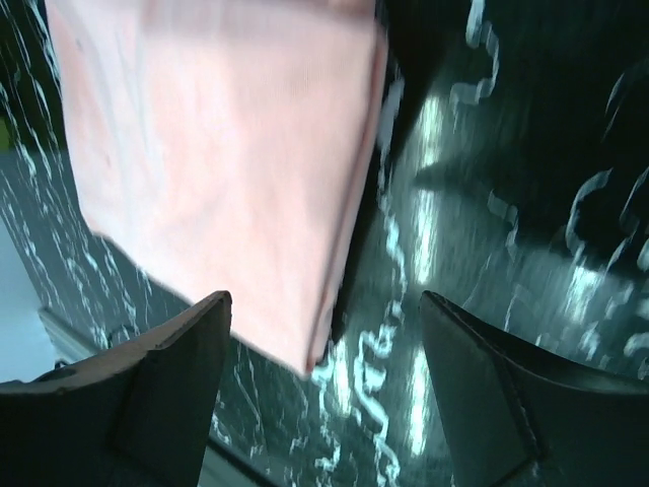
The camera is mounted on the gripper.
Q1. Where does the peach cloth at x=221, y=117 sit, left or right, with respect to the gripper?
A1. Left.

Q2. What distance is the peach cloth from the camera at, in mm?
A2. 187 mm.

